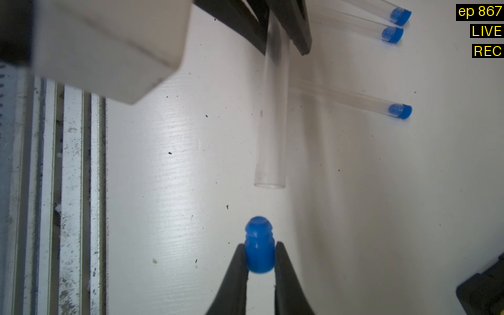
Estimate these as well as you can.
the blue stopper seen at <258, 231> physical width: 1.6 cm
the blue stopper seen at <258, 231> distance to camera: 8.9 cm
